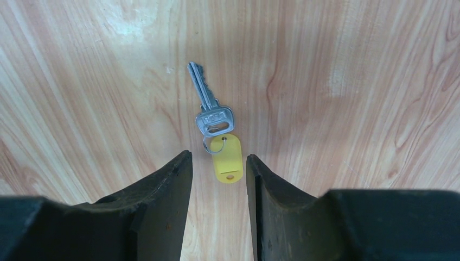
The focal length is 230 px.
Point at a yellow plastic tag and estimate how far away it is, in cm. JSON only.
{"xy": [227, 160], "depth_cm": 17.6}
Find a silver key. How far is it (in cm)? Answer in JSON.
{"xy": [215, 119], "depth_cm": 15.7}
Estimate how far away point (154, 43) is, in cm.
12.9
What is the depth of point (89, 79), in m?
0.135
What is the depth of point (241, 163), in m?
0.178
